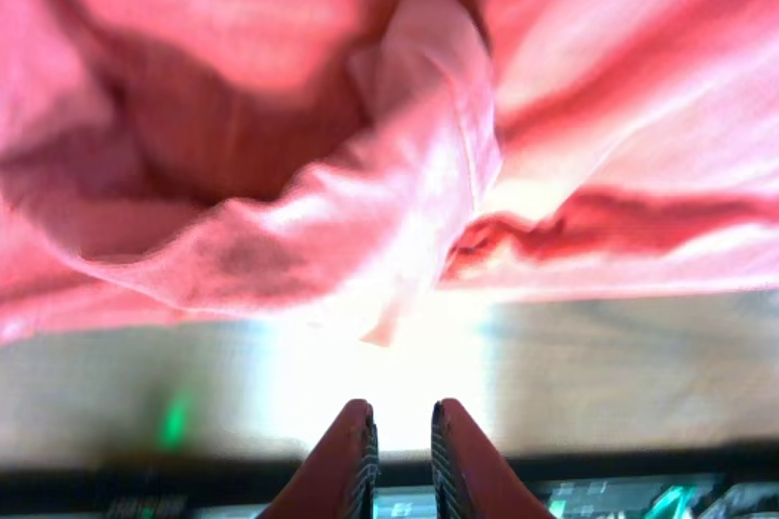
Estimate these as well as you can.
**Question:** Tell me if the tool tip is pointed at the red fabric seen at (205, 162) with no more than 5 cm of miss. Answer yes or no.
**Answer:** no

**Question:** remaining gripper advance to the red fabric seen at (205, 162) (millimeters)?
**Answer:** 97

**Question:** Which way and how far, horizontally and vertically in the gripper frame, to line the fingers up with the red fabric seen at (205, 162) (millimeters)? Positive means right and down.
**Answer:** (-71, -26)

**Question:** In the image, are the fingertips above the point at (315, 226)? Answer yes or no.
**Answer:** no

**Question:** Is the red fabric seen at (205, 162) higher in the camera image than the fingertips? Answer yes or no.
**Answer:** yes

